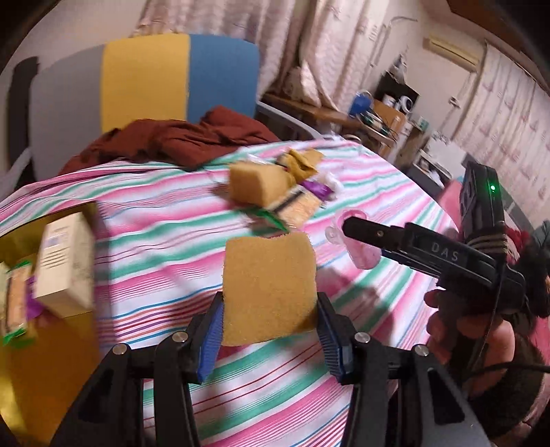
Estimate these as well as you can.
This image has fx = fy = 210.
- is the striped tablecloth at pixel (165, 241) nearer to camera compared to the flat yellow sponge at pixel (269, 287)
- Nope.
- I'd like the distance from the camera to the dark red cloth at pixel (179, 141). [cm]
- Around 32.4 centimeters.
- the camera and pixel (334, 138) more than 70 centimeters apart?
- Yep.
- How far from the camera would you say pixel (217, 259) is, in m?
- Around 0.232 meters.
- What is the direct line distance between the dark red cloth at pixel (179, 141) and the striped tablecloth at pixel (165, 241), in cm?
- Around 20.6 centimeters.
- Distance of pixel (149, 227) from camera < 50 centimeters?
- Yep.
